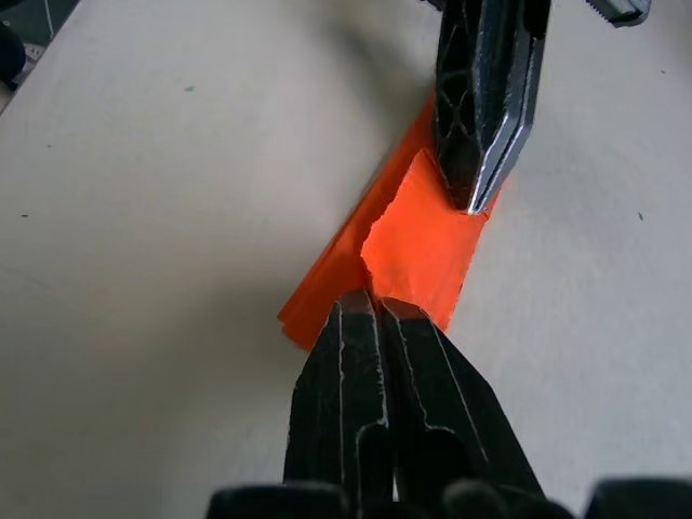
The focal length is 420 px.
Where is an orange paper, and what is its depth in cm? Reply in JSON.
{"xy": [416, 251], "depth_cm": 12.4}
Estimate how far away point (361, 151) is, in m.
0.146
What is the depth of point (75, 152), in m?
0.110
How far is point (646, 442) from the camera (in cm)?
13.8
